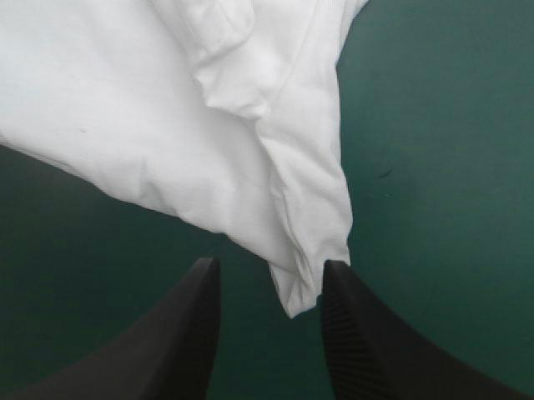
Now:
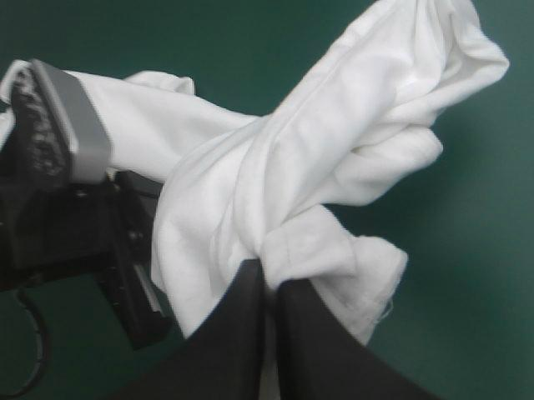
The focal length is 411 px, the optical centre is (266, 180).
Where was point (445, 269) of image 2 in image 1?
out of view
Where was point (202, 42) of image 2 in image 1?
out of view
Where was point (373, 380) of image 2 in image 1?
on the gripper
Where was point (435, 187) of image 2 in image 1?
out of view
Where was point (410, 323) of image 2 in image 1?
out of view
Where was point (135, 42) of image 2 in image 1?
out of view
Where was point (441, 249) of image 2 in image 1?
out of view
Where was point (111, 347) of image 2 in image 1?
out of view
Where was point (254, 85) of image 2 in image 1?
out of view
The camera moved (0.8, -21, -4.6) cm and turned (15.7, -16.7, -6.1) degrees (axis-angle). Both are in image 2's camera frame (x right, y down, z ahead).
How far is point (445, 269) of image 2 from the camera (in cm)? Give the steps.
In image 1: out of view, so can't triangulate
Estimated depth ≈ 25.5 cm
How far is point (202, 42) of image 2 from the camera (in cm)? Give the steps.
In image 1: out of view, so can't triangulate
Estimated depth ≈ 34.8 cm
